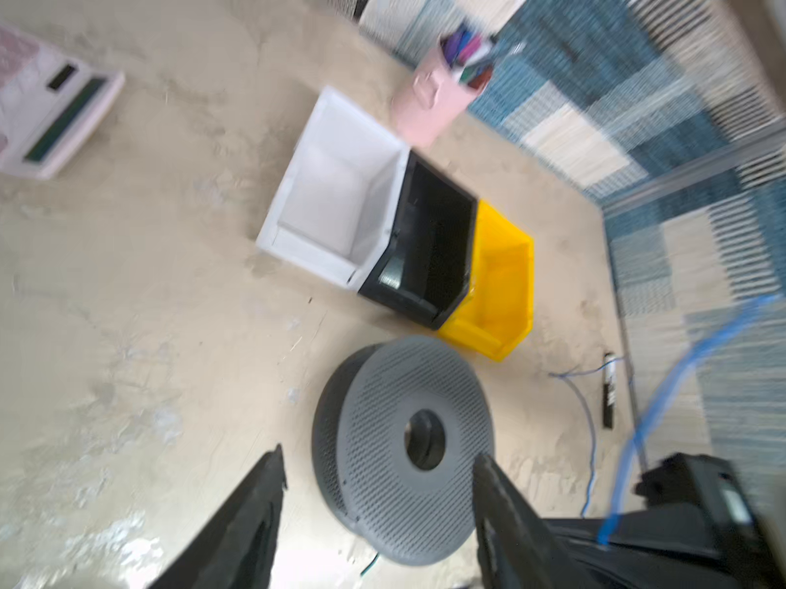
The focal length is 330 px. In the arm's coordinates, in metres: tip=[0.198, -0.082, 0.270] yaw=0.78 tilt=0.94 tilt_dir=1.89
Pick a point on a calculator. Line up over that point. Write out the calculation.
Calculator: at (12, 97)
Going straight down, the gripper lands at: (225, 431)
Gap right in the picture ≈ -0.197 m
Gap up in the picture ≈ 0.241 m
Picture right, in the arm's axes = (cos(yaw), sin(yaw)) = (cos(0.78), sin(0.78)) = (0.711, 0.703)
Picture up, in the arm's axes = (-sin(yaw), cos(yaw)) = (-0.703, 0.711)
Move = gap right × picture right + gap up × picture up = -0.197 × (0.711, 0.703) + 0.241 × (-0.703, 0.711) = (-0.309, 0.033) m
New position = tip + move = (0.198, -0.082) + (-0.309, 0.033) = (-0.111, -0.049) m
Distance to move = √((-0.309)² + 0.033²) = 0.311 m
Lined up to begin with (within 0.02 m)? 0.311 ≥ 0.02, so no
